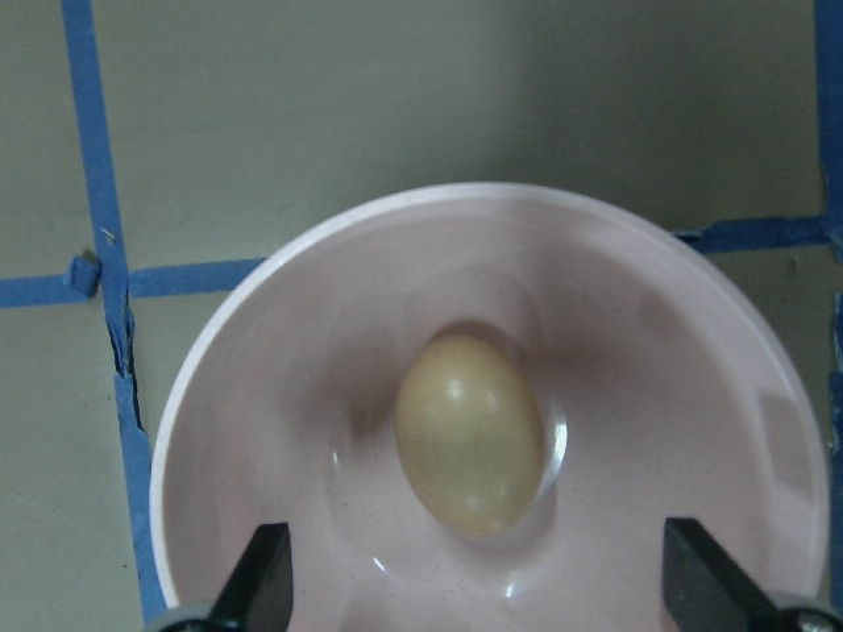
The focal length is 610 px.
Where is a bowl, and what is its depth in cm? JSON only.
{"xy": [675, 389], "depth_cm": 16.6}
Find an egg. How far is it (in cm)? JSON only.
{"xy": [469, 431], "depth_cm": 16.8}
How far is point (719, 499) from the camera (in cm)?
15.9
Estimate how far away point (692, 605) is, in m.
0.129
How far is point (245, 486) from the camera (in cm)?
16.6
